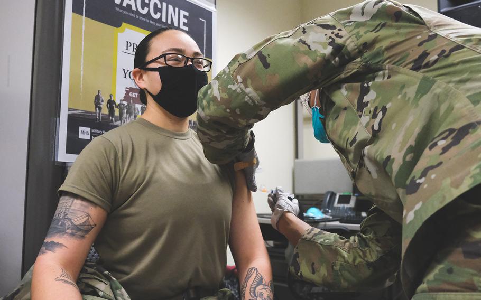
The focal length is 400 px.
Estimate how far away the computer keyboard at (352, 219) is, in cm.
262.3
